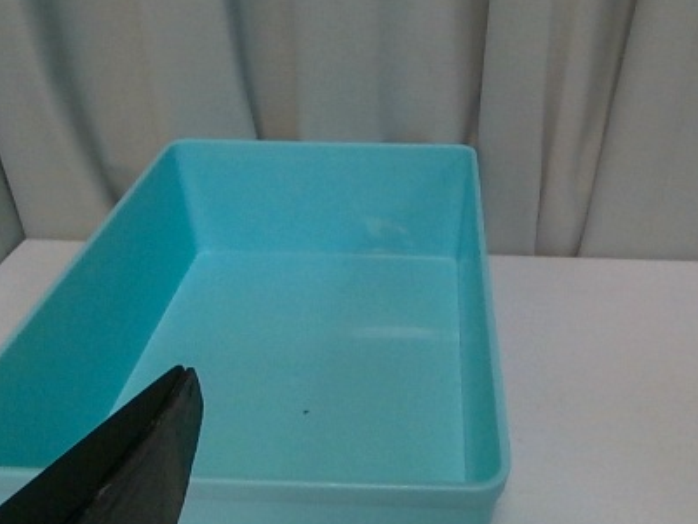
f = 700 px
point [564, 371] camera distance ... 47.1 cm.
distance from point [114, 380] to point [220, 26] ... 24.9 cm.
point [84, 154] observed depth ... 57.8 cm.
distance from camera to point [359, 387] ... 45.9 cm.
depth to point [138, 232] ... 49.4 cm.
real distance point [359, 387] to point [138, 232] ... 18.7 cm.
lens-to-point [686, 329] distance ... 50.2 cm.
